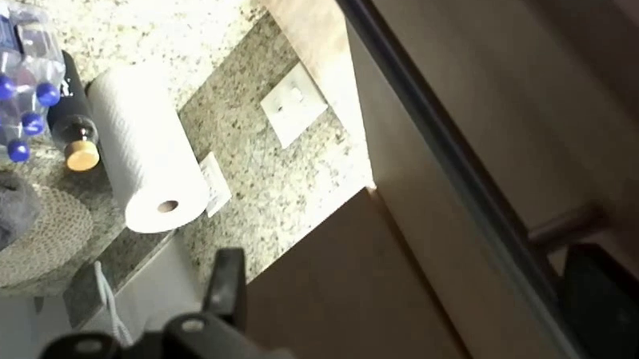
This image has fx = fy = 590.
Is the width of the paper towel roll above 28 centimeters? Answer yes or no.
no

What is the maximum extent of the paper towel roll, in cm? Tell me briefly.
It comes to about 33.0 centimeters.

